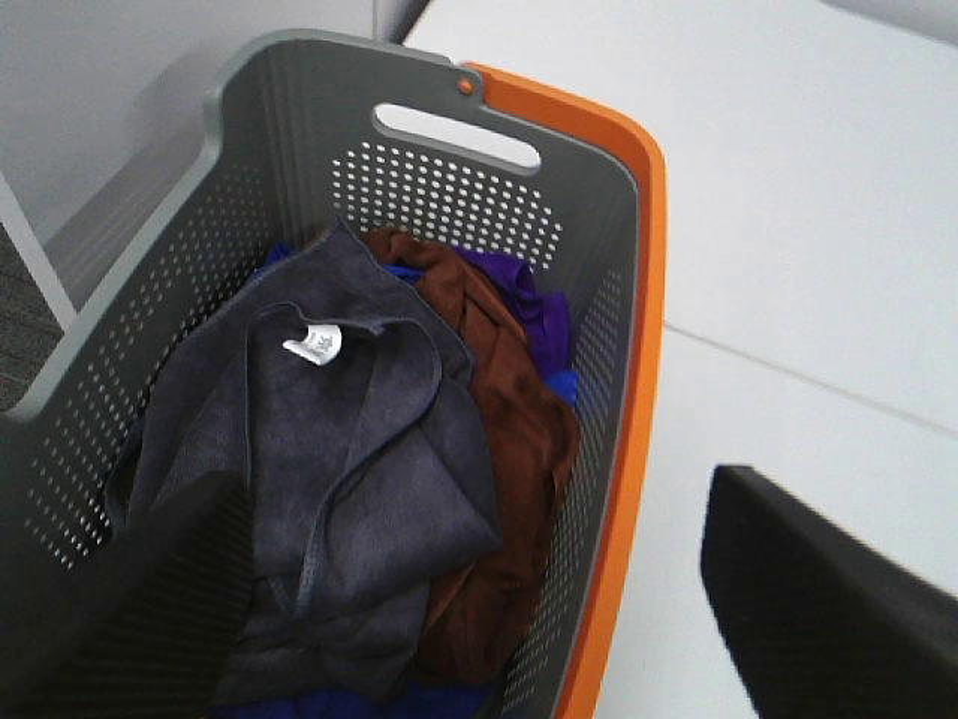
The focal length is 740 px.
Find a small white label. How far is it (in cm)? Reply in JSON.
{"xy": [312, 346], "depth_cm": 43.0}
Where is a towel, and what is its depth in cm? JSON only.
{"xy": [336, 463], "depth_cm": 41.7}
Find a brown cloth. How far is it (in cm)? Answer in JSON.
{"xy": [500, 435], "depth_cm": 44.7}
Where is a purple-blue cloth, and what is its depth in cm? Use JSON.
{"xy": [542, 321], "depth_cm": 55.7}
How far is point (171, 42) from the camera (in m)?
0.474
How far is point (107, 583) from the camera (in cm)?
8.3
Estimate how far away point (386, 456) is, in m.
0.422
